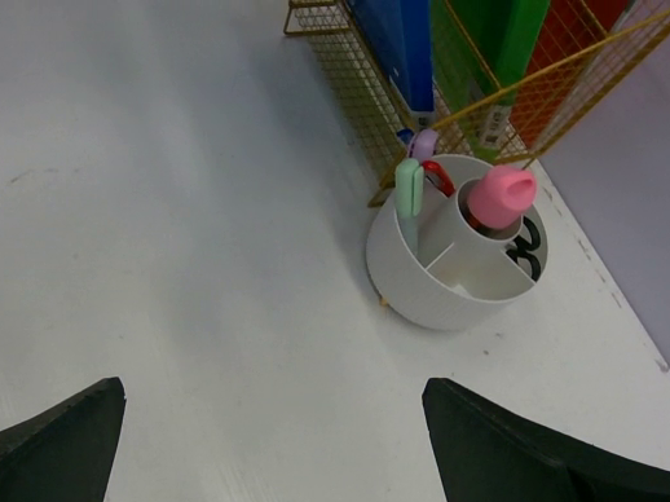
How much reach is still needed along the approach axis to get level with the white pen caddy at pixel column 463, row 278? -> 236 millimeters along the approach axis.
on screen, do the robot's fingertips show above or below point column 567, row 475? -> In the photo, the robot's fingertips are above point column 567, row 475.
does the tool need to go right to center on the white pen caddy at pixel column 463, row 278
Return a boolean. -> true
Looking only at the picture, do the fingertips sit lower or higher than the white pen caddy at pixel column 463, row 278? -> The fingertips are lower in the picture.
